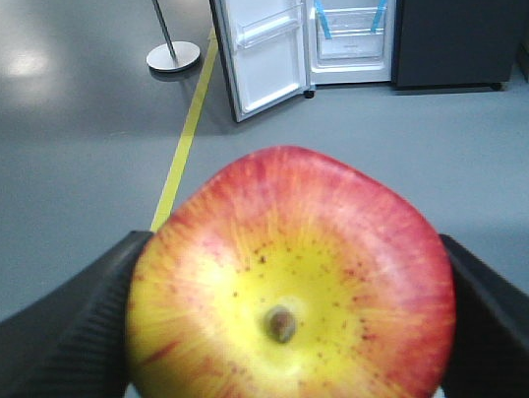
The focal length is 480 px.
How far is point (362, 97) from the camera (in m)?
2.142
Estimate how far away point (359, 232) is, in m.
0.095
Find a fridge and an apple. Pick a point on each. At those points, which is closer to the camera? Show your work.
Fridge: at (347, 4), depth ≈ 221.3 cm
Apple: at (292, 259), depth ≈ 9.3 cm
Compare the depths: 9.3 < 221.3
Answer: apple
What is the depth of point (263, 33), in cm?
179.0
